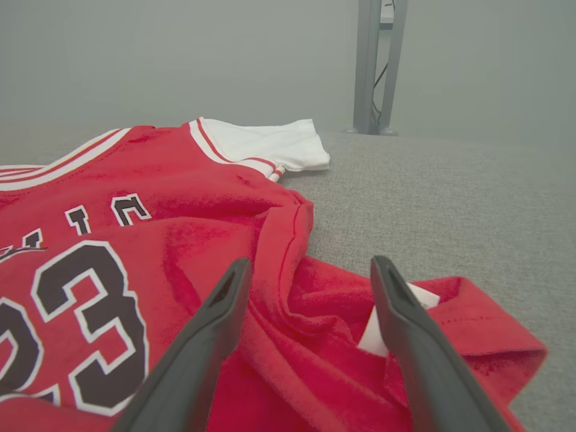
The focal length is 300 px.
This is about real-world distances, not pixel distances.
[request] Can you measure pixel (x=542, y=389) to pixel (x=333, y=404)? Reply in plain English.
[reply] Roughly 8.5 cm.
[request] I want the depth gap: how far behind pixel (x=333, y=404) is pixel (x=367, y=57)? Reply in plain English.
[reply] by 41.3 cm
[request] What's the distance to pixel (x=133, y=27) from the camera position? Reply in plain English.
[reply] I'd say 56.5 cm.
[request] Tell me if pixel (x=282, y=33) is nearer to the camera than 120 cm. Yes or no?
[reply] yes
[request] does pixel (x=542, y=389) sit further than 8 cm away from the lens
Yes or no?
[reply] yes
